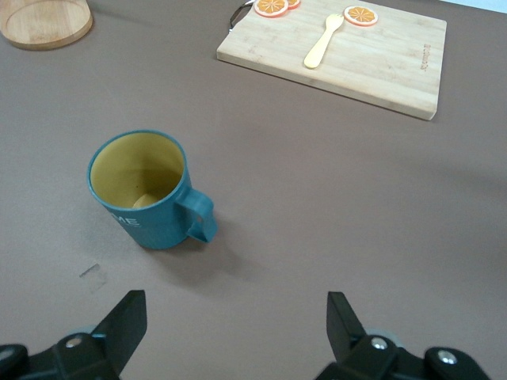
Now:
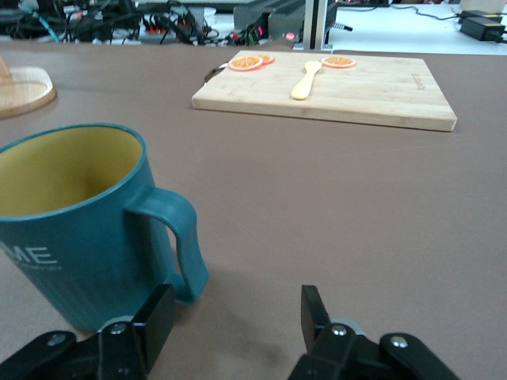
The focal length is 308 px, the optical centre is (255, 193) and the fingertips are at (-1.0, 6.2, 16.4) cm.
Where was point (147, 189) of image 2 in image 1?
[187, 189]
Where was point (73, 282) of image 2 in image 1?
[144, 229]
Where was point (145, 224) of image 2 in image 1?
[184, 209]
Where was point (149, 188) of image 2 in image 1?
[188, 188]
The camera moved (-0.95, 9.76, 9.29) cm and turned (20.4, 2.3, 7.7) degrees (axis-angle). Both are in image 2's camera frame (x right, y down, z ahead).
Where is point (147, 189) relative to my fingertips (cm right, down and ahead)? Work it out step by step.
In image 1: (187, 189)
Lens distortion: small
Corrected for the turn = (187, 189) rotated by (-20.4, -2.3, -7.7) degrees = (177, 314)
Disparity in y = 314 - 189 = 125 px
Pixels from centre = 314 - 193 = 121 px
Depth = (focal length * move down - pixels from centre * move ahead) / disparity = (308 * 9.76 - 121 * 9.29) / 125 = (3006.08 - 1124.09) / 125 = 1881.99 / 125 = 15.1 cm
Right of the camera = (x - centre x) * depth / focal length = (147 - 255) * 15.1 / 308 = -5.3 cm
Down from the camera = (y - centre y) * depth / focal length = (189 - 193) * 15.1 / 308 = -0.2 cm
From the fingertips = (right, down, depth) - fingertips = (-5.3, -0.2, 15.1) - (-1.0, 6.2, 16.4) = (-4.3, -6.4, -1.3) cm
Between the fingers? no
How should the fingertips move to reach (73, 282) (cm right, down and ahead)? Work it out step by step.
In image 1: (144, 229)
Lens distortion: small
Corrected for the turn = (144, 229) rotated by (-20.4, -2.3, -7.7) degrees = (129, 370)
Disparity in y = 370 - 282 = 88 px
Pixels from centre = 370 - 193 = 177 px
Depth = (focal length * move down - pixels from centre * move ahead) / disparity = (308 * 9.76 - 177 * 9.29) / 88 = (3006.08 - 1644.33) / 88 = 1361.75 / 88 = 15.5 cm
Right of the camera ≈ -9.3 cm
Down from the camera ≈ 4.6 cm
From the fingertips = (right, down, depth) - fingertips = (-9.3, 4.6, 15.5) - (-1.0, 6.2, 16.4) = (-8.3, -1.6, -0.9) cm
Between the fingers? no
